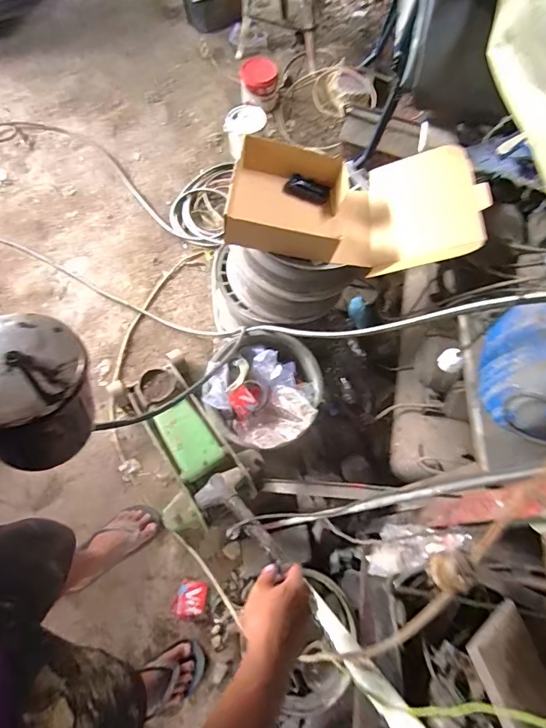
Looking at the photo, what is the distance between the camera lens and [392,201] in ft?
3.523

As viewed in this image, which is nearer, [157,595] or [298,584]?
[298,584]

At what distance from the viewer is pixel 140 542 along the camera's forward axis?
1.330 meters

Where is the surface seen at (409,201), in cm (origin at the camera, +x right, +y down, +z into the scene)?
(35.9, -42.9, 105.6)

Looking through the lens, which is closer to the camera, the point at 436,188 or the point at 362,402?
the point at 436,188

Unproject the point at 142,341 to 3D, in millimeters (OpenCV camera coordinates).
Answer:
(-498, -95, 1658)

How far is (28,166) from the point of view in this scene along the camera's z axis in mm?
1992

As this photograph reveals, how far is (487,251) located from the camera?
91.9cm

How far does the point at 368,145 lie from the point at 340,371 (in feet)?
3.065

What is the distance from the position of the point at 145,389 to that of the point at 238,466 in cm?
41.9

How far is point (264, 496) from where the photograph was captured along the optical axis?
138.0 cm

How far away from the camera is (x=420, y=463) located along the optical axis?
113.5cm

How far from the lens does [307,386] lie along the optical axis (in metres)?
1.284

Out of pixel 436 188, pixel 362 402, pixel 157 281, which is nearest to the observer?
pixel 436 188

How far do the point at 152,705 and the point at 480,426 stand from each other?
3.494 feet

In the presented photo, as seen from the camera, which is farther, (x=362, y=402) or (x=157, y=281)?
(x=157, y=281)

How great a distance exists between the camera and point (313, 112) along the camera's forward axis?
2.183 metres

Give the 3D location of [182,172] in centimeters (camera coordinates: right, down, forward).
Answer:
(-45.8, -98.1, 207.7)

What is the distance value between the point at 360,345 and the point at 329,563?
0.709 m

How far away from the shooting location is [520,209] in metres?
0.953

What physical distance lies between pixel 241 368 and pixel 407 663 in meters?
0.774

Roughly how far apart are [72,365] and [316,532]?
1187 millimetres

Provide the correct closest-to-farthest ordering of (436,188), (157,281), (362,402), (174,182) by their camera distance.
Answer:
(436,188) < (362,402) < (157,281) < (174,182)
